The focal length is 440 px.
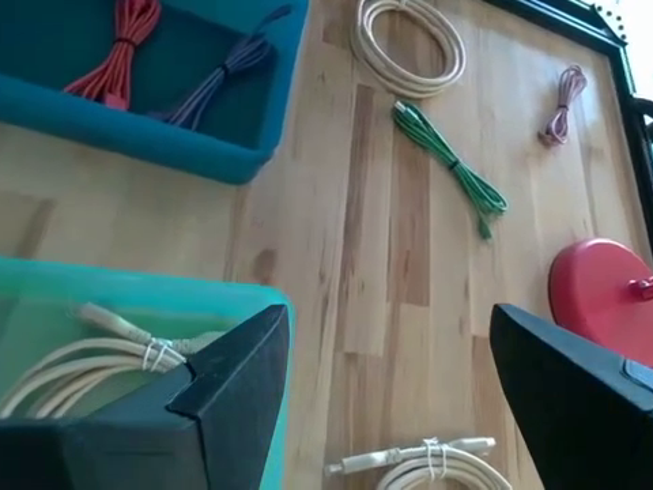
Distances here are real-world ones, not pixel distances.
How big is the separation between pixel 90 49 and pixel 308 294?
27.7 cm

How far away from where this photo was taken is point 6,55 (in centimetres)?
35.9

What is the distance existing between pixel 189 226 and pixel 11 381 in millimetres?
151

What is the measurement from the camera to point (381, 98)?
473 mm

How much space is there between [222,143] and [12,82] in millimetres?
130

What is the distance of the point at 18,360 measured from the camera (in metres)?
0.29

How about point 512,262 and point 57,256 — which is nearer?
point 57,256

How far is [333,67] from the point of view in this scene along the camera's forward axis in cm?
46.6

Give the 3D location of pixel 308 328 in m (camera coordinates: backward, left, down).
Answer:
(-0.357, 0.014, 0.067)

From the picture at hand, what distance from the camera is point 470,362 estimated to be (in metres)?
0.39

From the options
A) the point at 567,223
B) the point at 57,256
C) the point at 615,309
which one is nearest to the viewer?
the point at 57,256

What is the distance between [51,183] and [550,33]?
0.67 meters

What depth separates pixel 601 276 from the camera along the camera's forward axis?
0.44 m

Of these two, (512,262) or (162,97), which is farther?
(512,262)

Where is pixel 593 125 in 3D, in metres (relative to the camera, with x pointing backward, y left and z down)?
(-0.582, -0.369, -0.164)

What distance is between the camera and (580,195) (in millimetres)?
521

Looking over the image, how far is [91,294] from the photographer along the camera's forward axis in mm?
300

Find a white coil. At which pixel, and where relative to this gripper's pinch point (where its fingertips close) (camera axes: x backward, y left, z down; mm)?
[414, 44], offset (-413, -87, -259)

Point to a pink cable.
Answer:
[565,105]
